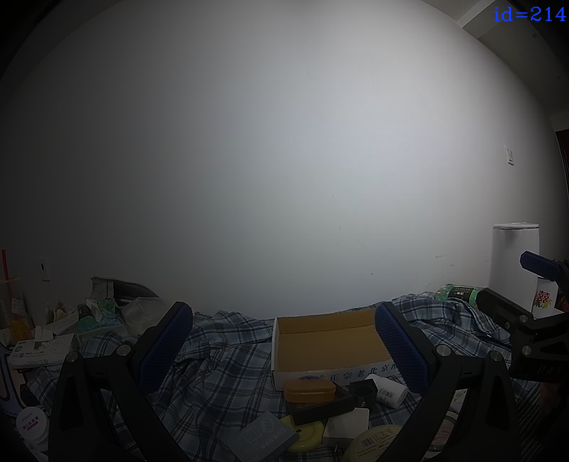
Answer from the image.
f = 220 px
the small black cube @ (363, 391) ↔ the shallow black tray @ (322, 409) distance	58 mm
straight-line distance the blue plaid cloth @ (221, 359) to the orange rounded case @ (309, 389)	189 mm
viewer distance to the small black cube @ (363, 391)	199 mm
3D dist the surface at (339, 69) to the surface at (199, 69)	401 mm
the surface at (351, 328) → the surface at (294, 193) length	327 mm
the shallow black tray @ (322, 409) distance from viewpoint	176 mm
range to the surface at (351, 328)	421 mm
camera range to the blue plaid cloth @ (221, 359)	327 mm
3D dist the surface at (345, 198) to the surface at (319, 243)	128 mm
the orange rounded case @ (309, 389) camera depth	203 mm
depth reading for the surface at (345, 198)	513 mm
